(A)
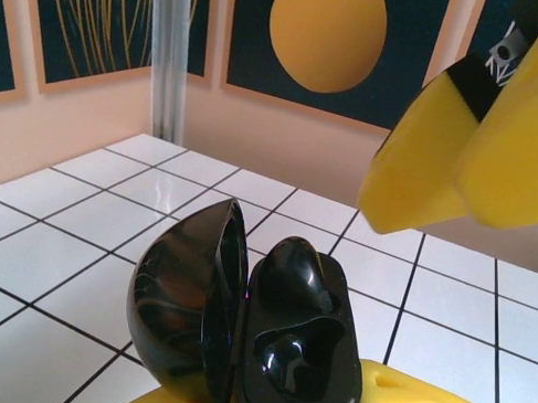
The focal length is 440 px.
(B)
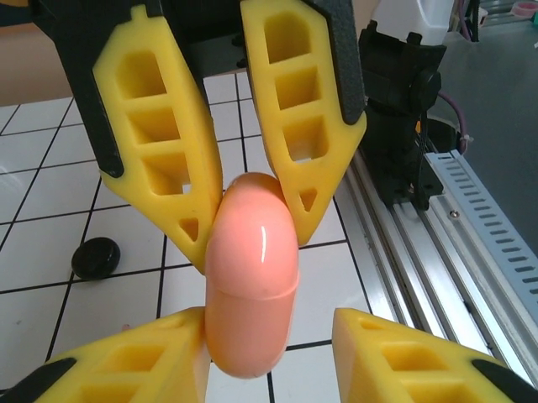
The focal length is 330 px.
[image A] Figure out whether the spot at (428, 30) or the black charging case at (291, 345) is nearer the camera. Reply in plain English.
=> The black charging case at (291, 345) is closest.
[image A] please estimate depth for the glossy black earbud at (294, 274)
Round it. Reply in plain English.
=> 8 cm.
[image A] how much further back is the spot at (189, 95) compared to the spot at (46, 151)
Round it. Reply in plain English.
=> Depth difference is 18 cm.
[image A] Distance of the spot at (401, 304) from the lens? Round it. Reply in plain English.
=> Somewhere near 47 cm.
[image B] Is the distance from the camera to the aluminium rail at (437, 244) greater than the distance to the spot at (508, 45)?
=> nope
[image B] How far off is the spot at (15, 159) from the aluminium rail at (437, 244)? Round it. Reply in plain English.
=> Roughly 59 cm in a straight line.
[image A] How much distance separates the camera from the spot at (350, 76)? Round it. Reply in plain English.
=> Approximately 66 cm.
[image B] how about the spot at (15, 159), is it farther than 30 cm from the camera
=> yep
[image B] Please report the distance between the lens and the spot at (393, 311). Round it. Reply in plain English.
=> It's 30 cm away.
